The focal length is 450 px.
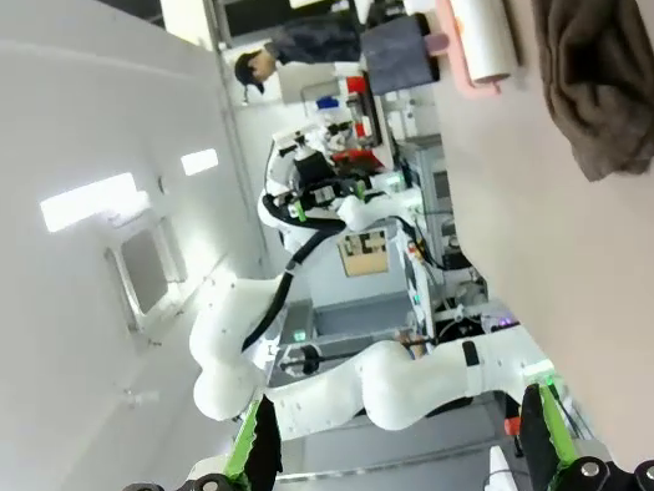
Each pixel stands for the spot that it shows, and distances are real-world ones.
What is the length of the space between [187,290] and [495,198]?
3359 mm

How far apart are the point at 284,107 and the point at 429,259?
13.712ft

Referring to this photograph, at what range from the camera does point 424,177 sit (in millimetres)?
2166

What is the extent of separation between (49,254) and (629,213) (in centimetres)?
245.1

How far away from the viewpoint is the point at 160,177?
359.6 centimetres

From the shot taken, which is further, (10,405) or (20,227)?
(20,227)

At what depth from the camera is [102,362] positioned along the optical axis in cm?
232.2

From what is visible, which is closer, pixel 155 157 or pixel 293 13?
pixel 155 157

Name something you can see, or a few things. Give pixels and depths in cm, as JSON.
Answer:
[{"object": "cloth", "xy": [601, 69], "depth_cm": 24.6}]

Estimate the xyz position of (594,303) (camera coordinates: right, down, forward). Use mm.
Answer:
(245, 50, 364)

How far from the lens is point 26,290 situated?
1.850 metres

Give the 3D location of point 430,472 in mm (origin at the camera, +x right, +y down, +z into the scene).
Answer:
(817, 1745, 3155)

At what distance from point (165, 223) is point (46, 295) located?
156.5cm

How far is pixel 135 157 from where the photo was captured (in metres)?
3.224

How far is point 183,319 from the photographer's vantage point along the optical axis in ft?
11.392

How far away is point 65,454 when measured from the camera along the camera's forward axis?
1.791 m

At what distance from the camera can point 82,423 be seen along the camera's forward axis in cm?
199.9

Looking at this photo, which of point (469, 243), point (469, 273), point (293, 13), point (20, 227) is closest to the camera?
point (469, 243)
